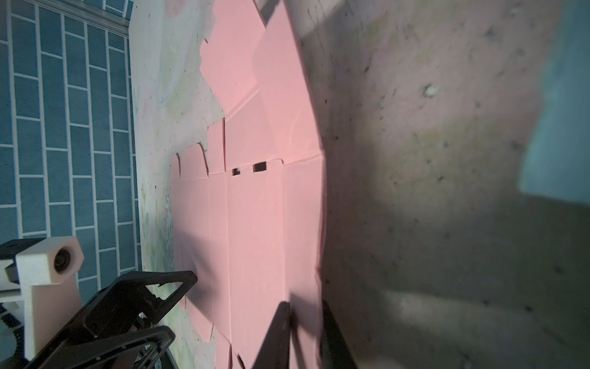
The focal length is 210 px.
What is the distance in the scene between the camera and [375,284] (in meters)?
0.092

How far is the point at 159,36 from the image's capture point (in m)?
0.338

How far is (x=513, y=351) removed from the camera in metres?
0.062

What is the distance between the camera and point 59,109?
52.6cm

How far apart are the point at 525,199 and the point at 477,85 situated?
3.5cm

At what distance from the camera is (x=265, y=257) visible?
0.130 meters

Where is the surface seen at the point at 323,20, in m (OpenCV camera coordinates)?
(0.012, -0.080, 0.103)

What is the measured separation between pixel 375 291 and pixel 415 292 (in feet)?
0.055

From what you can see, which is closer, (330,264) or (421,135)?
(421,135)

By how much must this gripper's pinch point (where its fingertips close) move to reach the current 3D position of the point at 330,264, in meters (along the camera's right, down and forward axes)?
(0.017, -0.016, 0.014)

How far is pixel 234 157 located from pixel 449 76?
138mm

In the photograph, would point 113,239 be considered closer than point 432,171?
No

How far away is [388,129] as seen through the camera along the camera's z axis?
0.276ft

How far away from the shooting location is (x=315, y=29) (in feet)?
0.349

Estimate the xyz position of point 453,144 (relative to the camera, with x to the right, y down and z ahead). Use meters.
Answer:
(0.052, -0.015, 0.070)

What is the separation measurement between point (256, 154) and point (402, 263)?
100mm

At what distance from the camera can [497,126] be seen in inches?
2.45

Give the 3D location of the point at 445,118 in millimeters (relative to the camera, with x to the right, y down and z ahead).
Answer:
(50, -24, 71)

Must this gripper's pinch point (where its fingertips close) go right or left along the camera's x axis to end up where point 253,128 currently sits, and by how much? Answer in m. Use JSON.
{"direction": "left", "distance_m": 0.029}

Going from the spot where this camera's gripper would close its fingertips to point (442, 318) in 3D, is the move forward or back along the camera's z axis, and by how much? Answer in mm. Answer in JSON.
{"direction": "back", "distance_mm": 20}

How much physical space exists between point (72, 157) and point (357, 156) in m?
0.764

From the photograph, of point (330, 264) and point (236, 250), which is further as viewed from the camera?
point (236, 250)

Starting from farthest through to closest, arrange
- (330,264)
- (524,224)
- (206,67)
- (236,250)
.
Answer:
(206,67) > (236,250) > (330,264) > (524,224)

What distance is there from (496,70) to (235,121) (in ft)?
0.482

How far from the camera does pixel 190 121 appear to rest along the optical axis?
0.825 ft

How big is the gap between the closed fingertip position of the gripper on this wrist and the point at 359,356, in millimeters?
37

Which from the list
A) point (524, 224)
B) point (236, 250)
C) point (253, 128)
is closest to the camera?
point (524, 224)
